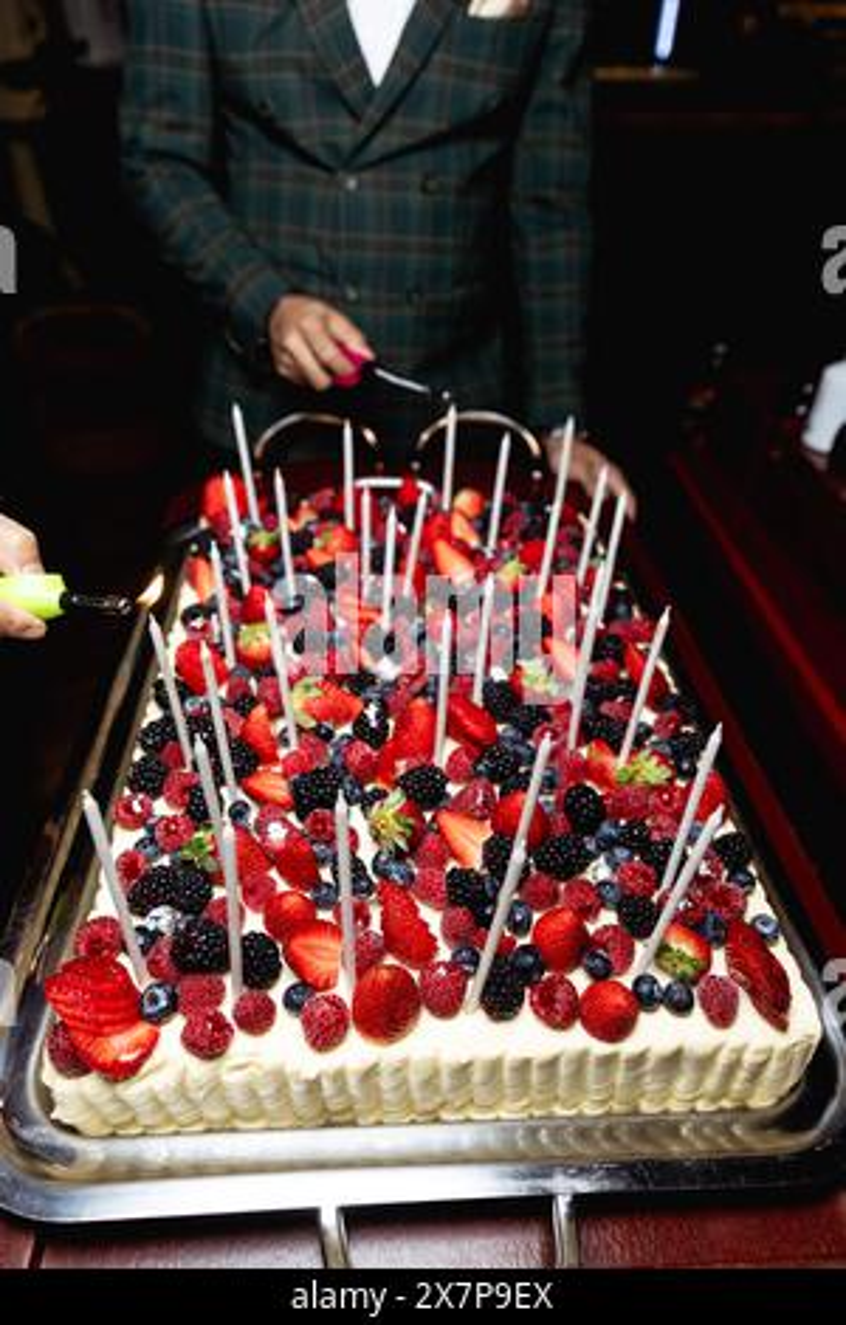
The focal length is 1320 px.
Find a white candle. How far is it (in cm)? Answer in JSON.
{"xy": [114, 886], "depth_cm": 69.0}
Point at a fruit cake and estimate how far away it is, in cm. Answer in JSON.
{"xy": [421, 880], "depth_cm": 77.9}
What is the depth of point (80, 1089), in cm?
70.4
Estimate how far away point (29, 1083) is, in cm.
71.4
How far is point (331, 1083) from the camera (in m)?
0.720
